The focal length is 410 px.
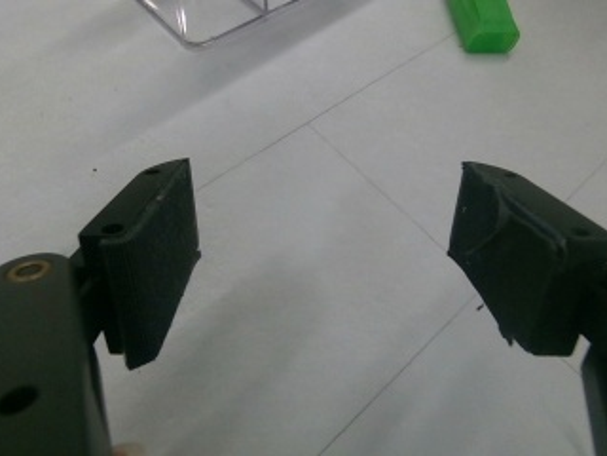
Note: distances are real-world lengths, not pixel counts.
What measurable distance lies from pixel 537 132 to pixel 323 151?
0.095 metres

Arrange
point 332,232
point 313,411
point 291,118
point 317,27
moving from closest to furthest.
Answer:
point 313,411 < point 332,232 < point 291,118 < point 317,27

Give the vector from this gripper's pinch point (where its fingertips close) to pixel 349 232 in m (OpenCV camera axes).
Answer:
(0.013, 0.006, 0.040)

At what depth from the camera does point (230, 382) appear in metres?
0.121

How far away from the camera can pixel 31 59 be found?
0.179 m

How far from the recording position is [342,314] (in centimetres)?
13.4

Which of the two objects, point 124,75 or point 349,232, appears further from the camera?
point 124,75

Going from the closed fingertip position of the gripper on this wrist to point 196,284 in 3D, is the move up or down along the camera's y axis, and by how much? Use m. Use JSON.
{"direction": "down", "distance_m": 0.023}

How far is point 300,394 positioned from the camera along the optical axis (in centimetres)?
12.1

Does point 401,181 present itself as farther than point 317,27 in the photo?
No

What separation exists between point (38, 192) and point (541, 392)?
181mm

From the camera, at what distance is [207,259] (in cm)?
13.9

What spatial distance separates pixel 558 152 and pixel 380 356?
0.118 metres

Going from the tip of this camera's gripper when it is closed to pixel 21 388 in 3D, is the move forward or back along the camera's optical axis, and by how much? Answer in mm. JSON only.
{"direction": "back", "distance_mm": 56}

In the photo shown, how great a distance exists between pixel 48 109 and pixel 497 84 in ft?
0.646

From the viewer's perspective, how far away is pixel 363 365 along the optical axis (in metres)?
0.126

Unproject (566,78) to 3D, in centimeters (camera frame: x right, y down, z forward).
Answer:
(12.5, -7.1, 19.6)

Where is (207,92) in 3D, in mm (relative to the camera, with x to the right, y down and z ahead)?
(-41, -58, 177)

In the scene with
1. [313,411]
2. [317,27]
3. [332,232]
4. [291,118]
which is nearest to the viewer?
[313,411]

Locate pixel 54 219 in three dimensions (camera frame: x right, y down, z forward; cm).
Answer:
(-8.8, -0.3, 14.3)

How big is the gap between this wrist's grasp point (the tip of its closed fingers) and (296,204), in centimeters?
4.5

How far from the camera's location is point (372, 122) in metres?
0.175

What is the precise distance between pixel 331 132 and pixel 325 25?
0.225 feet

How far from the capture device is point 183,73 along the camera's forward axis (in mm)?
181

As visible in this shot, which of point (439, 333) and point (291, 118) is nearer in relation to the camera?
point (439, 333)

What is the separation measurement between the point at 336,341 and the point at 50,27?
0.632 ft

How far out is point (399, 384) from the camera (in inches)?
4.89
